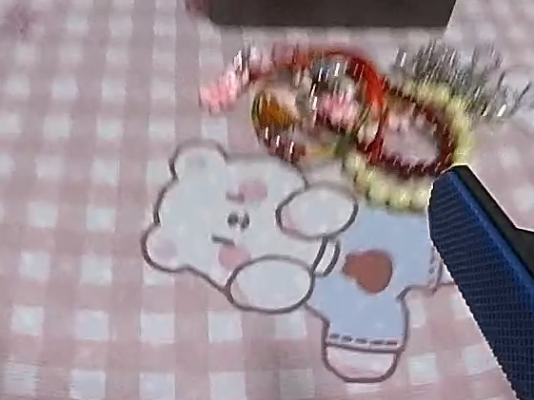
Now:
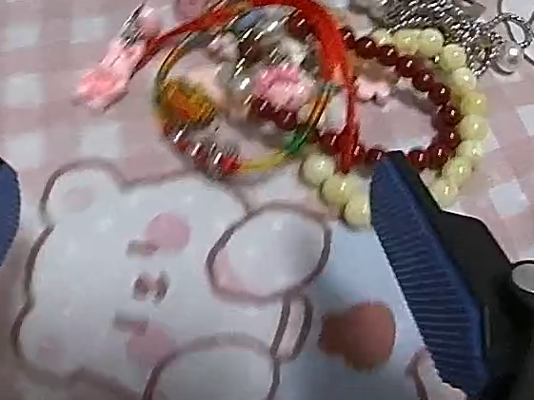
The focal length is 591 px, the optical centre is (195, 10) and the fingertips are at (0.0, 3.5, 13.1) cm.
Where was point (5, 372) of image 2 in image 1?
[133, 263]
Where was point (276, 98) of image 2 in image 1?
[333, 117]
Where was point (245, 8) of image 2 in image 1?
[319, 58]
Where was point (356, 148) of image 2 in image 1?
[380, 154]
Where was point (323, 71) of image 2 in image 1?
[365, 103]
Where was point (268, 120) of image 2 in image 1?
[325, 131]
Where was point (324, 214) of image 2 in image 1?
[355, 192]
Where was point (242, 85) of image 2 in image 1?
[311, 107]
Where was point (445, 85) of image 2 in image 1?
[447, 125]
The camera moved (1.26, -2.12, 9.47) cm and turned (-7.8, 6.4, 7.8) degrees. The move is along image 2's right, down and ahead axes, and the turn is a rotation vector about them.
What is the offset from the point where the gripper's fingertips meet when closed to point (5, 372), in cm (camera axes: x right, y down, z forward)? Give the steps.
Same point in image 1: (133, 263)
Lens distortion: too large to triangulate
Depth by eye ≈ 12.4 cm
Right of the camera ≈ -4.9 cm
Down from the camera ≈ 9.3 cm
Offset = (right, down, depth) - fingertips = (-4.9, 9.3, 12.4) - (0.0, 3.5, 13.1) = (-4.9, 5.8, -0.7) cm
Is that point where the fingertips would close? no
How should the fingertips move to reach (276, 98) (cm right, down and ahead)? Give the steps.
Same point in image 1: (333, 117)
Lens distortion: small
Corrected for the turn = (333, 117) rotated by (7.8, -6.4, -7.8) degrees = (271, 20)
Shift in y = 20 - 98 = -78 px
Pixels from centre = 20 - 10 = 10 px
Depth = (focal length · move down - pixels from centre · move ahead) / shift = (591 · (-2.12) - 10 · 9.47) / (-78) = (-1252.92 - 94.7) / (-78) = -1347.62 / (-78) = 17.3 cm
Right of the camera = (x - centre x) · depth / focal length = (276 - 195) · 17.3 / 591 = 2.4 cm
Down from the camera = (y - centre y) · depth / focal length = (98 - 10) · 17.3 / 591 = 2.6 cm
Offset = (right, down, depth) - fingertips = (2.4, 2.6, 17.3) - (0.0, 3.5, 13.1) = (2.4, -0.9, 4.2) cm
Is that point where the fingertips would close? no
